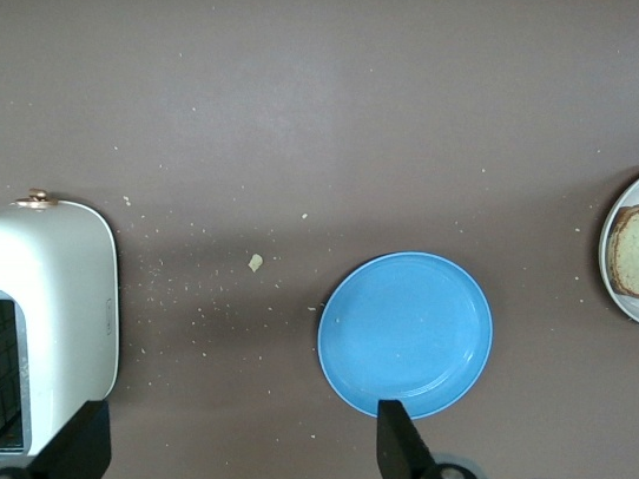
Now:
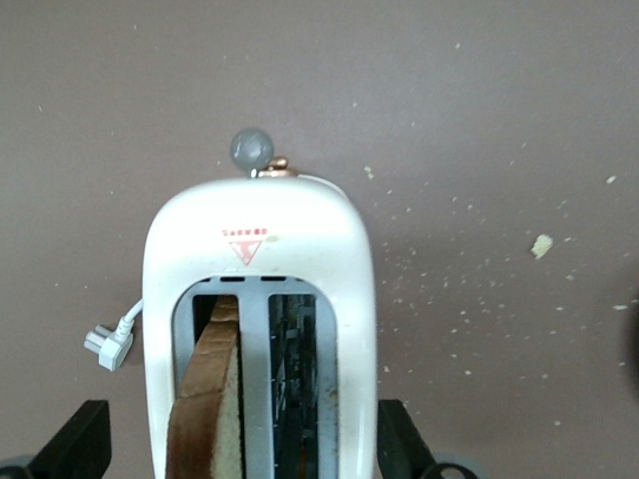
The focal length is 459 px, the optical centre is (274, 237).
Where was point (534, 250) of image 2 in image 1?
[250, 265]
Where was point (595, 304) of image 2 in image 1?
[295, 306]
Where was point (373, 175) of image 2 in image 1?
[130, 203]
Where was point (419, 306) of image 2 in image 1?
[167, 303]
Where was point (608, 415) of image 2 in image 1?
[304, 386]
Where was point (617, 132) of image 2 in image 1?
[308, 182]
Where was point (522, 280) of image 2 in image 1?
[243, 286]
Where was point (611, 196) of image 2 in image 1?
[305, 228]
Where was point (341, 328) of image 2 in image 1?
[29, 325]
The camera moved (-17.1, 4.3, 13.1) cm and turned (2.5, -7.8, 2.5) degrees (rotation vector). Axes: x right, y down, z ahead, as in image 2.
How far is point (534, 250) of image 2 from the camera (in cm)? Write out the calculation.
In image 1: (250, 265)
Lens distortion: small
With the camera's turn undone = (250, 265) rotated by (-2.5, 7.8, -2.5) degrees = (314, 285)
Disparity in x = 314 - 534 = -220 px
Pixels from centre = 314 - 274 = 40 px
Depth = (focal length × move right - pixels from centre × move ahead) / disparity = (459 × (-17.1) - 40 × 13.1) / (-220) = (-7848.9 - 524) / (-220) = -8372.9 / (-220) = 38.1 cm
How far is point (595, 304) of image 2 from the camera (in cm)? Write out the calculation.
In image 1: (295, 306)
Lens distortion: small
With the camera's turn undone = (295, 306) rotated by (-2.5, 7.8, -2.5) degrees = (362, 326)
Disparity in x = 362 - 595 = -233 px
Pixels from centre = 362 - 274 = 88 px
Depth = (focal length × move right - pixels from centre × move ahead) / disparity = (459 × (-17.1) - 88 × 13.1) / (-233) = (-7848.9 - 1152.8) / (-233) = -9001.7 / (-233) = 38.6 cm
